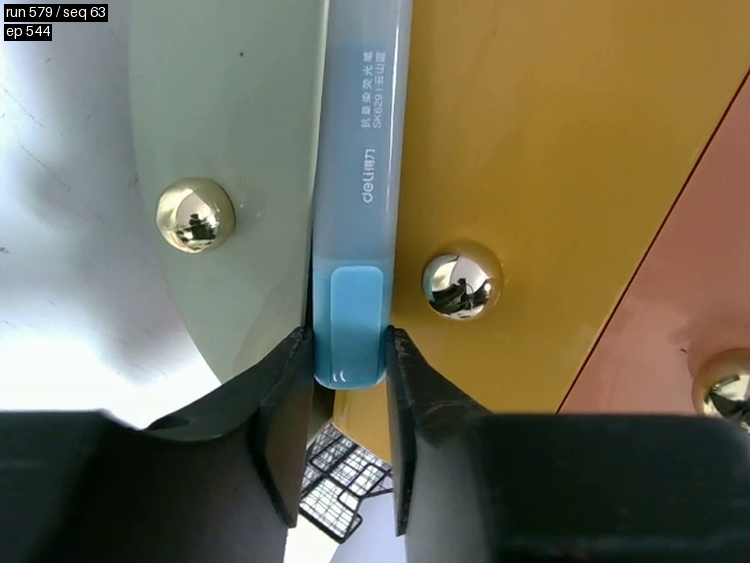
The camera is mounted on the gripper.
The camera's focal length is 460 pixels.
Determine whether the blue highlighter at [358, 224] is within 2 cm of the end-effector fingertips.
No
